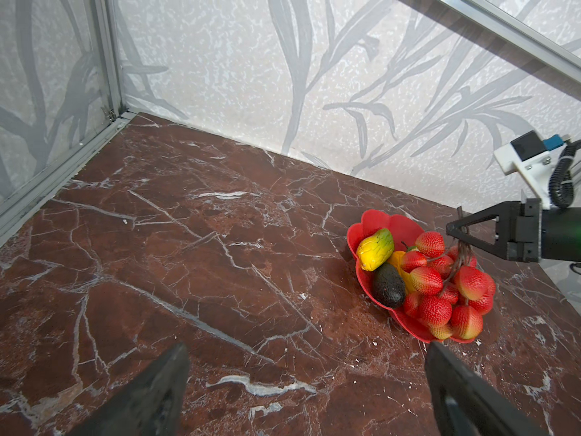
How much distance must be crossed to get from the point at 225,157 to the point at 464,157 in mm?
640

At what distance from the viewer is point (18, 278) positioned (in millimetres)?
290

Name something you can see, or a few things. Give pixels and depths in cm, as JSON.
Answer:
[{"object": "avocado", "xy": [388, 284], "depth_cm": 37.5}]

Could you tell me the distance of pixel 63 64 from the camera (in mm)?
441

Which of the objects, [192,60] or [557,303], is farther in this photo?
[557,303]

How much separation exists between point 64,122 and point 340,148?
572 mm

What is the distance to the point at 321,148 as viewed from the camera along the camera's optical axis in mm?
650

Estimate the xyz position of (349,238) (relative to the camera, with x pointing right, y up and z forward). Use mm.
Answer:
(104, -33, 421)

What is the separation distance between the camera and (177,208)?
0.416 m

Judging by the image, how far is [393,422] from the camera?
29.6cm

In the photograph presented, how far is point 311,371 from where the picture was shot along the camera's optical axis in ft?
1.014

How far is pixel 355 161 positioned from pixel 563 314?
0.611m

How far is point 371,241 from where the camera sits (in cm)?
42.2

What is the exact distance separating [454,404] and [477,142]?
2.476 feet

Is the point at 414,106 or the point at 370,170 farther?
the point at 370,170

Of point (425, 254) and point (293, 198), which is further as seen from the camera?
point (293, 198)

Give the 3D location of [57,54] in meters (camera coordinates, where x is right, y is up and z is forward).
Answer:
(-0.380, 0.252, 0.427)

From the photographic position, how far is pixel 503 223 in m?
0.281
